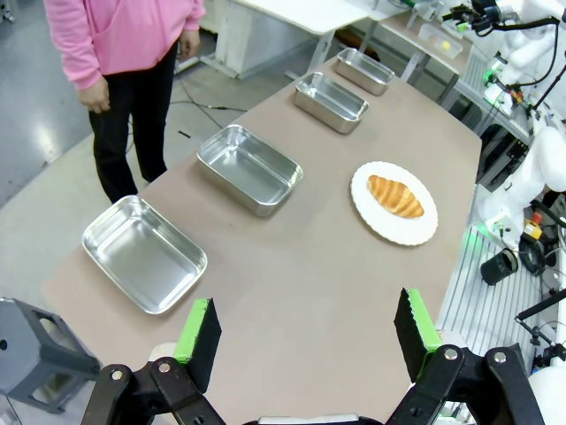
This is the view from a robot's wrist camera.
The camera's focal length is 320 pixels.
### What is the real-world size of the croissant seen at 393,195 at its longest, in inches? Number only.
5.3

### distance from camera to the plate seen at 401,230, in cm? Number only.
65.7

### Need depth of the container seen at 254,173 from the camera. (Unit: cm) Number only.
64.1

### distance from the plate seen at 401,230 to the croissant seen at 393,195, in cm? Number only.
8.2

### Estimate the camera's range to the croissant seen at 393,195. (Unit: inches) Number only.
26.9

